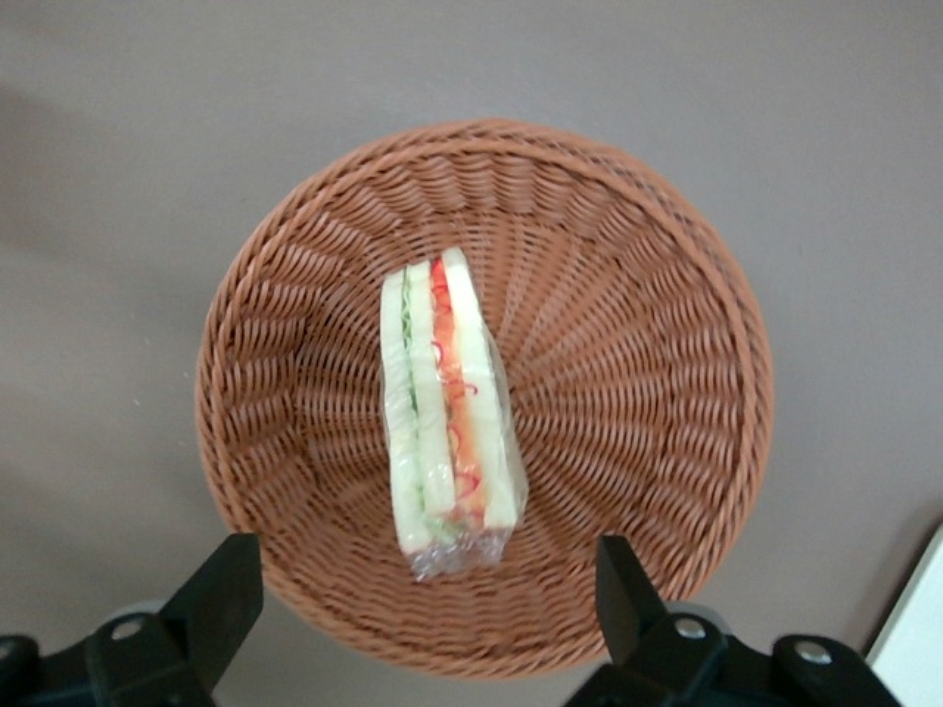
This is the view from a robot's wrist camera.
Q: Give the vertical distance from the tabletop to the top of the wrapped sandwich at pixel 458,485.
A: 13.2 centimeters
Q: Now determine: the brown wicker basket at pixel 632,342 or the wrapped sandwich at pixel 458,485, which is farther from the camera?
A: the brown wicker basket
